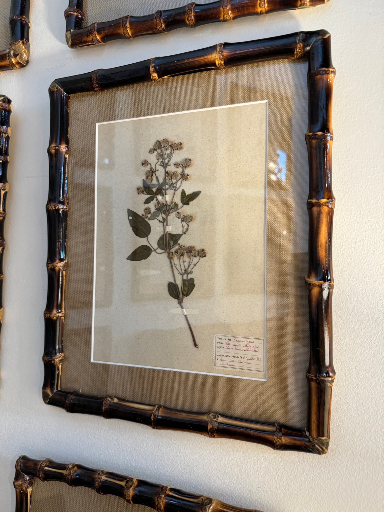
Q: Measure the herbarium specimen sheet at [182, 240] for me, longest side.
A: approximately 415 mm
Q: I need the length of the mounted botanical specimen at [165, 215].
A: approximately 342 mm
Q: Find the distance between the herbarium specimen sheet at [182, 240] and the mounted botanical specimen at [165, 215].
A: approximately 53 mm
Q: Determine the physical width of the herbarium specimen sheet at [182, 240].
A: approximately 270 mm
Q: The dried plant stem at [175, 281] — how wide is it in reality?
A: approximately 5 mm
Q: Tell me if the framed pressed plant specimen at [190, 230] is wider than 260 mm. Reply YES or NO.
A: YES
